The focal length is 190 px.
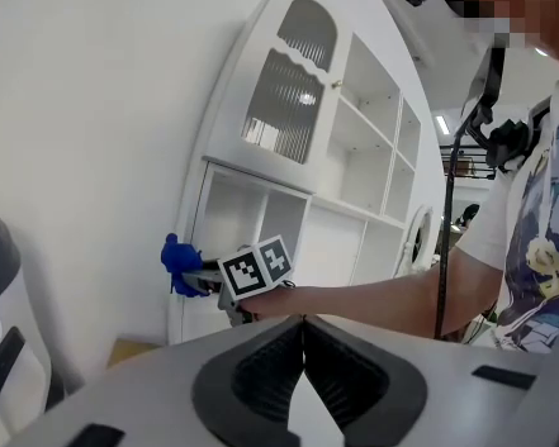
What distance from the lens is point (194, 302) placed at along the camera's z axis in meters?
0.620

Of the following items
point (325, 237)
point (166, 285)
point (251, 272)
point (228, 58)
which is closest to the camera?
point (251, 272)

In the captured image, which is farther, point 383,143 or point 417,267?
point 417,267

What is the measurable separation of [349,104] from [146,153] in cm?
61.2

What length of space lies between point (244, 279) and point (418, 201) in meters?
1.862

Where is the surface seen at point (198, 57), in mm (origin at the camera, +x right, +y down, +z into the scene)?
(-256, -490, 450)

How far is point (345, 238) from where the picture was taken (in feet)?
3.312

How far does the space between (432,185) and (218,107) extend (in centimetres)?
228.5

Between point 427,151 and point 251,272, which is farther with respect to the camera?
point 427,151

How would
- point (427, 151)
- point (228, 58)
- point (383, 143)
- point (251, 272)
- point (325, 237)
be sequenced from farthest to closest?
point (427, 151)
point (325, 237)
point (383, 143)
point (228, 58)
point (251, 272)

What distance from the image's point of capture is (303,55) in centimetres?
40.1

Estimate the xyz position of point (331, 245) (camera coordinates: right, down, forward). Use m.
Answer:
(0.267, 0.113, 0.959)

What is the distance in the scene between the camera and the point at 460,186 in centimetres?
320.7

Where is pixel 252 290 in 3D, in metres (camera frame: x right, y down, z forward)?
(-0.037, 0.092, 0.255)

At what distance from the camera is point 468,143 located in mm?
3360

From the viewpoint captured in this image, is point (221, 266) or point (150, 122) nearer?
point (221, 266)

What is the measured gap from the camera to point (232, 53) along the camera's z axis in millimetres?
393

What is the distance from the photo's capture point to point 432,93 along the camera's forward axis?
3394mm

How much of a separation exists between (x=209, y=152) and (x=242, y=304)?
0.913ft

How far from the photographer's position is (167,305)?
1.776 ft

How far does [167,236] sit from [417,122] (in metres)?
1.251

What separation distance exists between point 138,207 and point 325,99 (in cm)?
58.4

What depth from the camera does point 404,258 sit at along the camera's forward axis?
1477mm
